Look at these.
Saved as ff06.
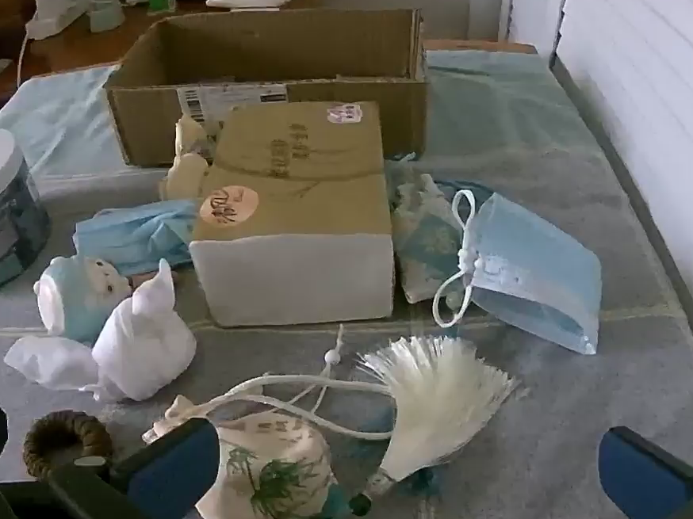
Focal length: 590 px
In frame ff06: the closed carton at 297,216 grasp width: 9 cm
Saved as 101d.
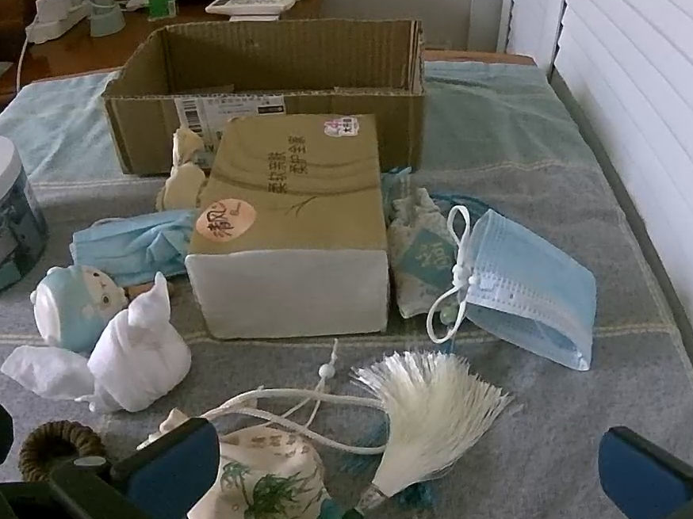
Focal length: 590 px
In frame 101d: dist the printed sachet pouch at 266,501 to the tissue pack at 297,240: 12 cm
